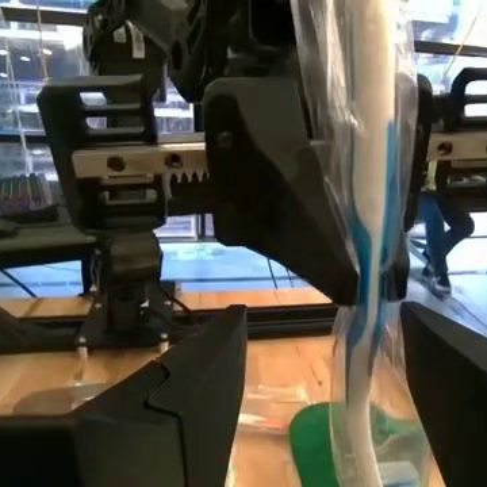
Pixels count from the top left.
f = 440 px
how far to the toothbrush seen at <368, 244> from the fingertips Close to 22 millimeters.
